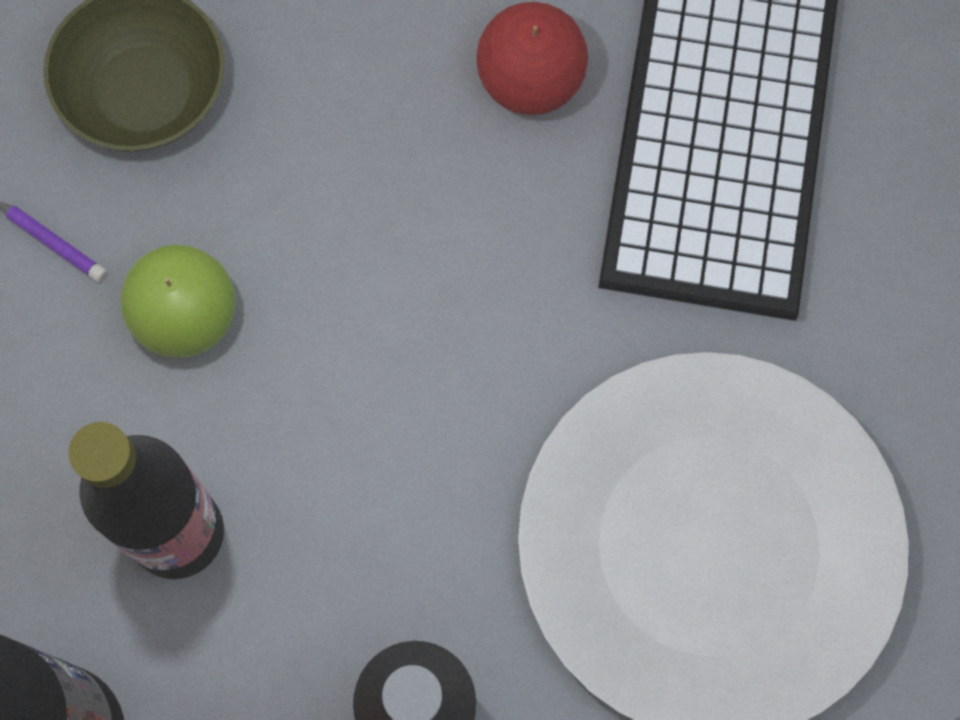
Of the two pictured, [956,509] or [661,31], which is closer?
[956,509]

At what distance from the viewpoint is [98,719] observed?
0.924 metres

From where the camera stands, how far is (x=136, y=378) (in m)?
1.059

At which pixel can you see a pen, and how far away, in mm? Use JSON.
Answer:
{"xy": [54, 242], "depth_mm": 1072}

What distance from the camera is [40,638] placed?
1.013m

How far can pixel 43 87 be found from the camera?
111.3cm

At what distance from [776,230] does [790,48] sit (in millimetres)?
133

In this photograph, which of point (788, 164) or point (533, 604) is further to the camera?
point (788, 164)

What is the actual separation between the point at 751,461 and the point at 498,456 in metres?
0.160

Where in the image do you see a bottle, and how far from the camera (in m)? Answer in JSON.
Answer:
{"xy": [146, 500], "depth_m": 0.865}

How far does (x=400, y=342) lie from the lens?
1.067m

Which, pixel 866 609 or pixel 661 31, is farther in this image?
pixel 661 31

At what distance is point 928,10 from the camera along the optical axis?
3.730ft

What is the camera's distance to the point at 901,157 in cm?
110.7

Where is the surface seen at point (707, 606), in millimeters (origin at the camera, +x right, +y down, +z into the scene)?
(141, 152, 1020)

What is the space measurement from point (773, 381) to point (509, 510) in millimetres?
186

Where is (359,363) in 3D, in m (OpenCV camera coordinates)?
(-0.078, 0.002, 1.063)

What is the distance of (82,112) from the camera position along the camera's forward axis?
1093 mm

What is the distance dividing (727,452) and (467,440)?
0.165m
